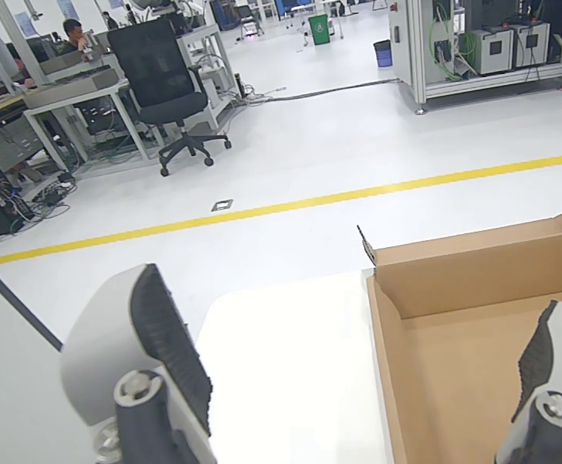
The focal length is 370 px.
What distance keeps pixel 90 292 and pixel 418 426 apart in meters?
2.079

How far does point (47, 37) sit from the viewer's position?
4.305 m

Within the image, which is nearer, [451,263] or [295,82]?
[451,263]

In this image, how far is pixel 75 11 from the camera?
4.728 metres

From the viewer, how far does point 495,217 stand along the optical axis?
63.10 inches

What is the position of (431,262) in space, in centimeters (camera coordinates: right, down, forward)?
(15.6, 3.0, 36.5)

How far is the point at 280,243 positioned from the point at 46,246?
169.7cm

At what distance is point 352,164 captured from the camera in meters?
2.454

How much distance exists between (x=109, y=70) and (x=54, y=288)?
6.950 ft

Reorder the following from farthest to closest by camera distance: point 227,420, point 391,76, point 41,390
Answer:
1. point 391,76
2. point 41,390
3. point 227,420

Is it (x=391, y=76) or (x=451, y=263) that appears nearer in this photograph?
(x=451, y=263)

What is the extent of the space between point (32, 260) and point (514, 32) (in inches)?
142.19

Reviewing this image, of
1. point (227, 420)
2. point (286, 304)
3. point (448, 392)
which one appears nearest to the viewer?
point (448, 392)

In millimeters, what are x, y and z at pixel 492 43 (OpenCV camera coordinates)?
(1525, -1390, 2600)

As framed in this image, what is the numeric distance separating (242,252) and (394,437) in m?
1.755

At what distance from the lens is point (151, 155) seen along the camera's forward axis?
3612 mm

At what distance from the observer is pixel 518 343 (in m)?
0.309

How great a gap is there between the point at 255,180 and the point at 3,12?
2.825 metres

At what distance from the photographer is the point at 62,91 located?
11.466ft

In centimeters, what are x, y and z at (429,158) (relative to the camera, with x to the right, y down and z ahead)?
(91.7, -46.5, 224.8)

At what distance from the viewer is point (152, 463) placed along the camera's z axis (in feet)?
0.239

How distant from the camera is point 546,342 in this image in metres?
0.088

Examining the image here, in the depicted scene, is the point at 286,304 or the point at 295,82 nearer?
the point at 286,304
